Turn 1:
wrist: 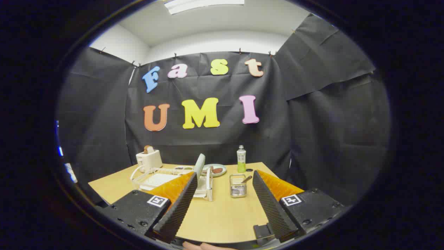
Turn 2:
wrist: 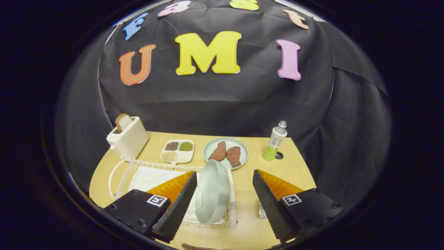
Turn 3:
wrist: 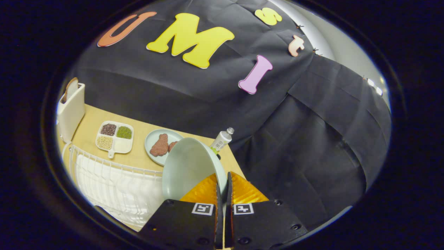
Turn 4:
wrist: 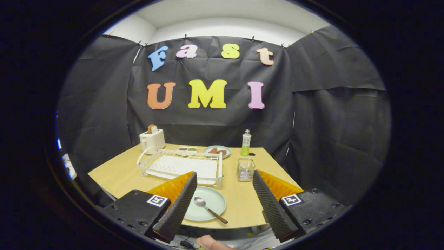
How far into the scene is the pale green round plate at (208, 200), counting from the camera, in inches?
~12.4 inches
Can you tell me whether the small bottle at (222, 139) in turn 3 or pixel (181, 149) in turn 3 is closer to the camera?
Pixel (181, 149) in turn 3
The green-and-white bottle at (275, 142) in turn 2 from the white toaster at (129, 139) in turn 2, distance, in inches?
~24.6 inches
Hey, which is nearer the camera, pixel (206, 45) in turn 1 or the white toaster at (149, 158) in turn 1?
The white toaster at (149, 158) in turn 1
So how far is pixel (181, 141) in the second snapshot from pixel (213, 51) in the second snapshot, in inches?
~21.9 inches
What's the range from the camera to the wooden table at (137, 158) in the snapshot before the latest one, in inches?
~12.1 inches
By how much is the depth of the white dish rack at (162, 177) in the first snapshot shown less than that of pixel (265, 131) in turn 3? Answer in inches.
14.7 inches
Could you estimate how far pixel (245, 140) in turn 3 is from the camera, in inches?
~40.1 inches
